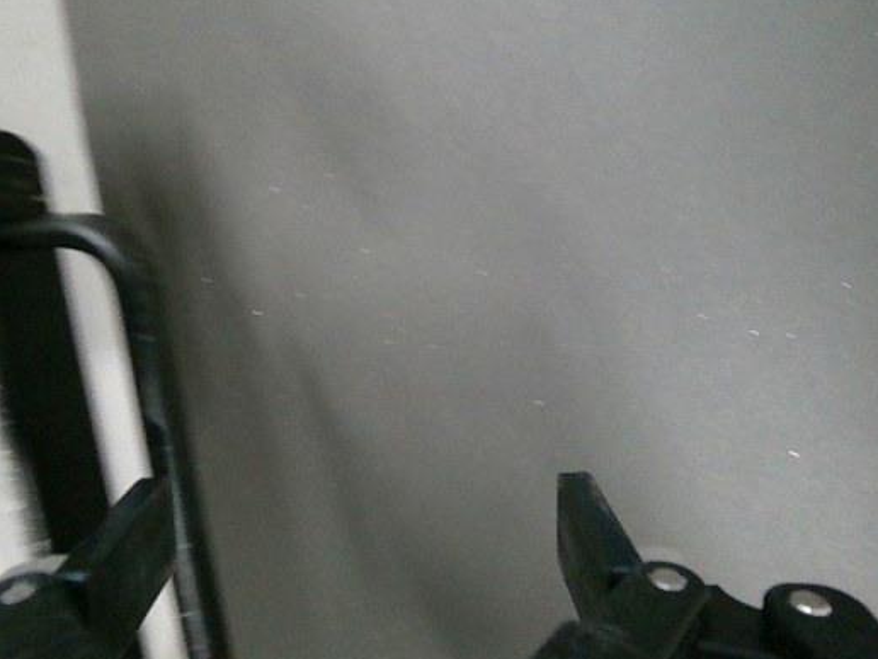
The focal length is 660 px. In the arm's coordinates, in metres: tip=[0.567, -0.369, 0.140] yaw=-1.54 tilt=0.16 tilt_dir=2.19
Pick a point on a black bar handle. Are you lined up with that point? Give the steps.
Black bar handle: pixel (142, 348)
Going straight down, the gripper lands at: (430, 346)
Error right in the image ≈ -0.052 m
Error up in the image ≈ 0.046 m
Image right, in the arm's axes = (cos(yaw), sin(yaw)) = (cos(-1.54), sin(-1.54)) = (0.031, -1.000)
Image up, in the arm's axes = (-sin(yaw), cos(yaw)) = (1.000, 0.031)
Move = error right * image right + error up * image up = -0.052 * (0.031, -1.000) + 0.046 * (1.000, 0.031) = (0.044, 0.053) m
Target = tip + move = (0.567, -0.369) + (0.044, 0.053) = (0.611, -0.316) m
Length of the move = sqrt(0.044^2 + 0.053^2) = 0.069 m
Lined up (within 0.02 m)? 0.069 >= 0.02, so no
